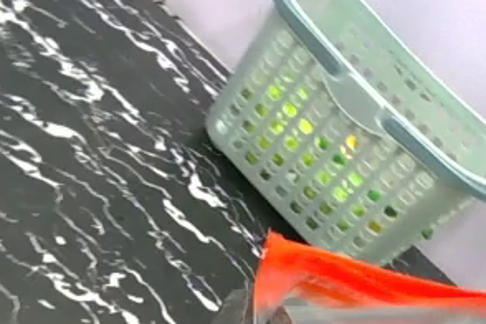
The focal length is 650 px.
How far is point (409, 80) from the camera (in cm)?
70.7
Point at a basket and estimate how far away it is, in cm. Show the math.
Location: (361, 147)
Endpoints: (253, 41), (440, 224)
Apparent span = √((440 - 253)² + (224 - 41)²) = 262 px
True span ≈ 23.5 cm
Distance from the camera = focal length × true span / apparent span = 650 × 23.5 / 262 = 58.3 cm
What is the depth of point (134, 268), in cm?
48.7
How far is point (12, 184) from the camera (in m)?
0.47
